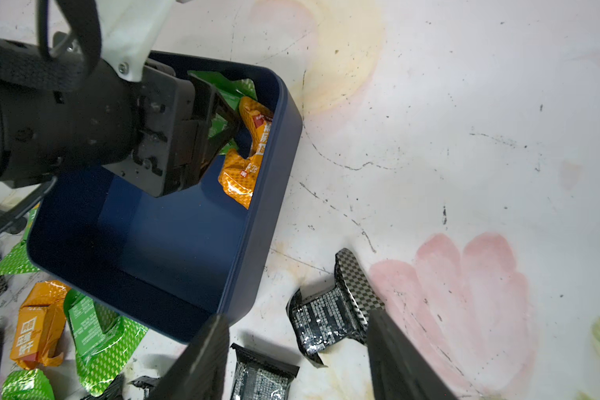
<question>If the orange packet at pixel (244, 173) is the target, is a leftward correction in the camera view the wrong move? Return JSON.</question>
<answer>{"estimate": "no"}</answer>
<question>If the image were displayed upside down on a monitor, which of the black packet at pixel (329, 311) or the orange packet at pixel (244, 173) would a viewer see further down the screen? Return JSON.</question>
<answer>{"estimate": "the orange packet"}</answer>
